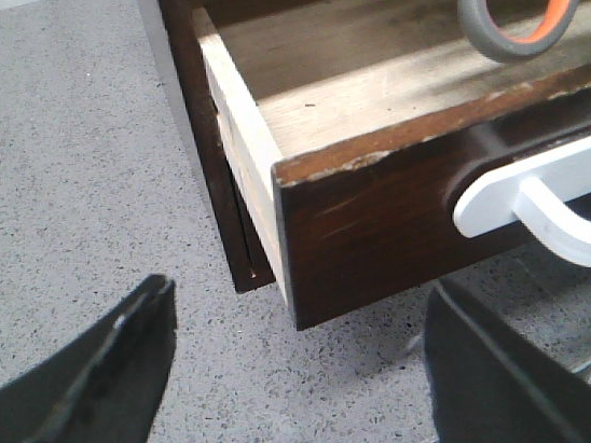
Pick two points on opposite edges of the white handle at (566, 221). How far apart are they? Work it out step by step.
Actual span ≈ 3.4 cm
Endpoints: (543, 154), (582, 265)
Apparent span = √((582 − 543)² + (265 − 154)²) = 118 px
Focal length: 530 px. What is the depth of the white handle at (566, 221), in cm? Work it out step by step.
Depth = focal length × actual span / apparent span = 530 × 3.4 / 118 = 15.3 cm
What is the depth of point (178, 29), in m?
0.20
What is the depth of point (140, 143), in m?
0.44
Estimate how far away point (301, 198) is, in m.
0.14
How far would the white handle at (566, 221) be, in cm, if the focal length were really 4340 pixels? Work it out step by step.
Depth = focal length × actual span / apparent span = 4340 × 3.4 / 118 = 125.1 cm
